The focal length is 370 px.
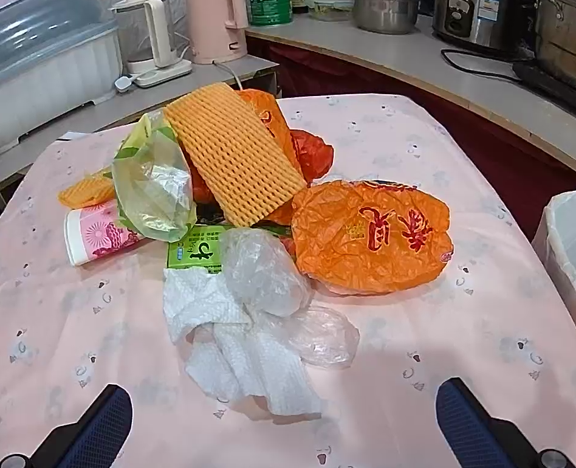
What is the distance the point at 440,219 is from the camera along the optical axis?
0.297m

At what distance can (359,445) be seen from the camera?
0.216m

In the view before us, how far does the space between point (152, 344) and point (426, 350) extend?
0.725 ft

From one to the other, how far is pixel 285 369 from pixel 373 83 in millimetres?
654

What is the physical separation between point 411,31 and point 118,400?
104.4 centimetres

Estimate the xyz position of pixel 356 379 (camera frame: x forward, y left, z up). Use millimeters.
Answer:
(254, -51, -105)

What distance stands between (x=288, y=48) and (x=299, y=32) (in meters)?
0.062

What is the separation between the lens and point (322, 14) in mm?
958

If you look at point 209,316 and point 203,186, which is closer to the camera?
point 209,316

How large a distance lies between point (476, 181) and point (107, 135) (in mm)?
573

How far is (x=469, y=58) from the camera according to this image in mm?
724

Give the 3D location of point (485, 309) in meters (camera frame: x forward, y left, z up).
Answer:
(0.287, -0.172, -0.062)

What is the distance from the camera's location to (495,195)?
15.71 inches

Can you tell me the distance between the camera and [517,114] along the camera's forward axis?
512 millimetres

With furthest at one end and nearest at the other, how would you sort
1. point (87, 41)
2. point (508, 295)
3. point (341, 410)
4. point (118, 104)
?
point (118, 104)
point (87, 41)
point (508, 295)
point (341, 410)

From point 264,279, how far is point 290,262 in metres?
0.027

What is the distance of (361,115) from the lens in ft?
1.794

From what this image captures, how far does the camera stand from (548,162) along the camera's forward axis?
50.2 centimetres

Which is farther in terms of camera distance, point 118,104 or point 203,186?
point 118,104

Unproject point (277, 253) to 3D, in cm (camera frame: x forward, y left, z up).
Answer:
(26.4, 0.7, -1.3)

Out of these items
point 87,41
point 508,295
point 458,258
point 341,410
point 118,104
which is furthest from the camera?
point 118,104

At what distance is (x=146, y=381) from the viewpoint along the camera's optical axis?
25.9cm

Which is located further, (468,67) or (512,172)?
(468,67)
